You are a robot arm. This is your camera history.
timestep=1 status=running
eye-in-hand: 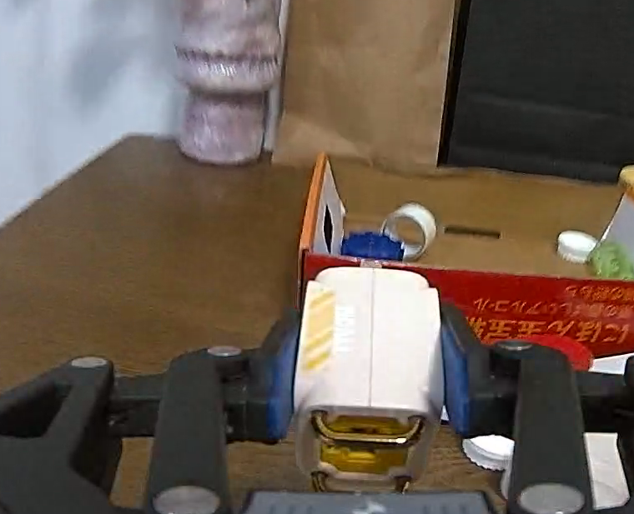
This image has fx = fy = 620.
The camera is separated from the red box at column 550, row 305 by 417 mm.
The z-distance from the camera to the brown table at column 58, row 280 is 483 mm.
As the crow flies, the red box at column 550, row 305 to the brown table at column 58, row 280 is 382 mm.
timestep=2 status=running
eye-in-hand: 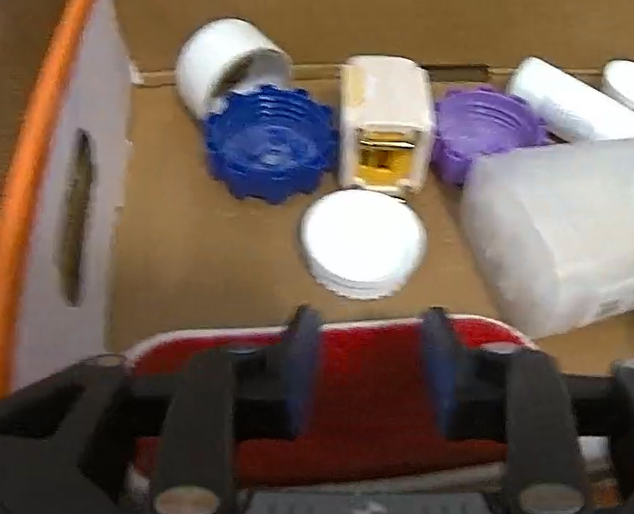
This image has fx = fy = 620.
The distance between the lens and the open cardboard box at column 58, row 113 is 177 mm.
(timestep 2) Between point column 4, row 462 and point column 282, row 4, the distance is 243 mm.
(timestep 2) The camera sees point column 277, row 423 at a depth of 98 mm.
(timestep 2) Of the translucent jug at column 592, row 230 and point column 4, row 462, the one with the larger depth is the translucent jug at column 592, row 230.
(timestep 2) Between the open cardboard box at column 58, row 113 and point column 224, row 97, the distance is 89 mm.
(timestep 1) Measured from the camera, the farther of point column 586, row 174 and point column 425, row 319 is point column 586, row 174.
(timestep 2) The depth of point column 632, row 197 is 205 mm.
